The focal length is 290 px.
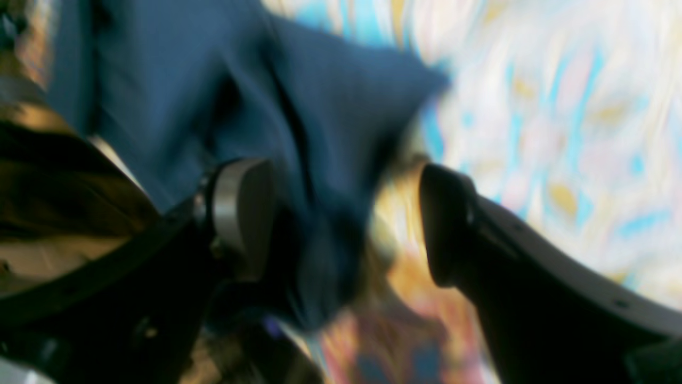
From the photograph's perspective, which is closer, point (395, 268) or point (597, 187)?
point (597, 187)

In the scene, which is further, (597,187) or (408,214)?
(408,214)

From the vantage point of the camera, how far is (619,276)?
102 millimetres

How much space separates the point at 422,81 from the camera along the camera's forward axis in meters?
0.135

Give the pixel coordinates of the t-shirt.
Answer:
[330,107]

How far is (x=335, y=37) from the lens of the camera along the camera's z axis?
0.515ft

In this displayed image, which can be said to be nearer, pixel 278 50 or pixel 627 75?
pixel 627 75

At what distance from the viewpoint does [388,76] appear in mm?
143

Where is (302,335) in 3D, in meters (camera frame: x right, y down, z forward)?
(-0.023, 0.082, 0.167)

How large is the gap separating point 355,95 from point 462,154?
0.200ft

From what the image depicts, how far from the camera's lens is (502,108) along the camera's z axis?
0.390 feet

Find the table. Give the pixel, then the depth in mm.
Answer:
(559, 107), 109 mm

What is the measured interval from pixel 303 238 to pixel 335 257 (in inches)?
0.80

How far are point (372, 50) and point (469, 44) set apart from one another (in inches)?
1.80

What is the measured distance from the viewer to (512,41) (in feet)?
0.380

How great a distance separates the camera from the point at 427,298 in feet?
0.449

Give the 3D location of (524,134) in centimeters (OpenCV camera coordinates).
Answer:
(7.2, -2.3, 11.5)

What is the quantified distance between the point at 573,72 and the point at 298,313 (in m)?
0.167

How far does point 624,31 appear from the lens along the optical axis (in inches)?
3.87
